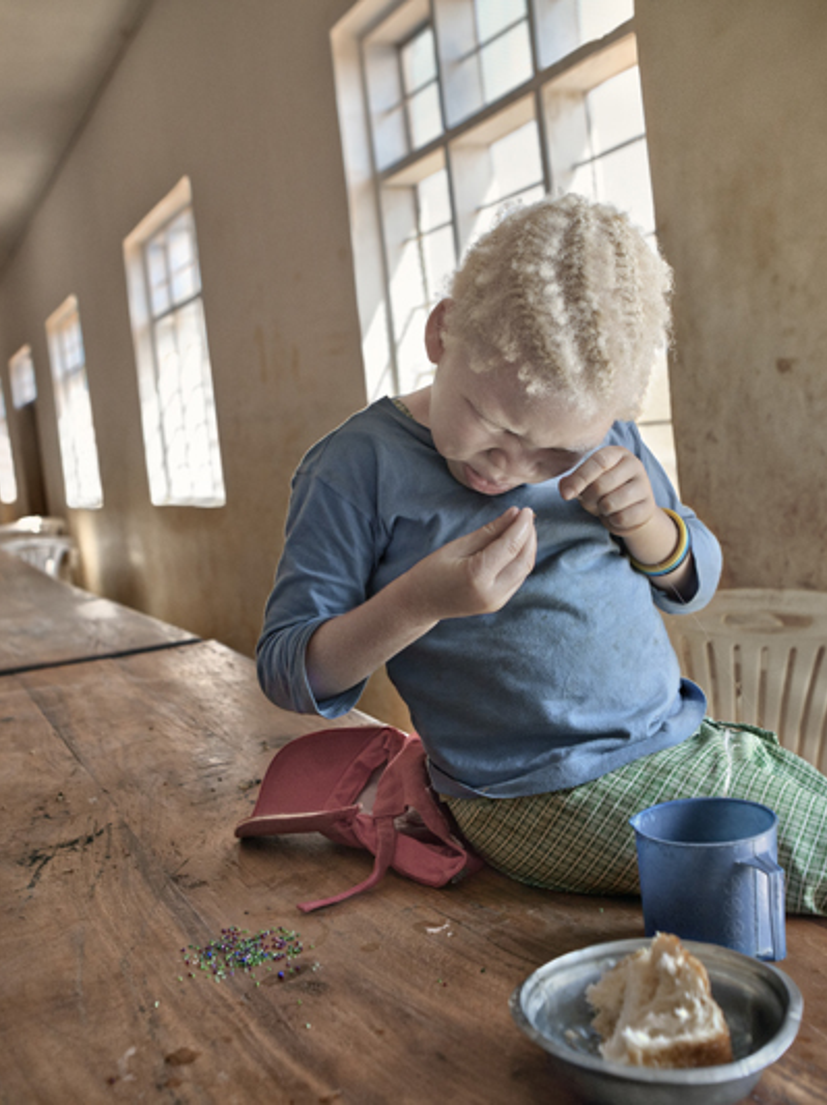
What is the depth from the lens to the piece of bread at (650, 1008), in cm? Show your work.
Opposite edges: (592, 1023), (727, 1024)
Actual span parallel to the image plane ≈ 8.1 cm
Span in pixels = √((727 − 592)² + (1024 − 1023)²) = 135 px
Focal length ≈ 1070 px
Depth = focal length × actual span ÷ span in pixels = 1070 × 8.1 ÷ 135 = 64.2 cm
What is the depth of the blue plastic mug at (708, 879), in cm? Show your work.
Opposite edges: (727, 797), (727, 948)
Actual span parallel to the image plane ≈ 11.0 cm
Span in pixels = 948 − 797 = 151 px
Depth = focal length × actual span ÷ span in pixels = 1070 × 11.0 ÷ 151 = 77.9 cm
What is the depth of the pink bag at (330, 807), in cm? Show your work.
Opposite edges: (236, 835), (422, 744)
Actual span parallel to the image plane ≈ 21.7 cm
Span in pixels = √((422 − 236)² + (835 − 744)²) = 207 px
Depth = focal length × actual span ÷ span in pixels = 1070 × 21.7 ÷ 207 = 112.2 cm
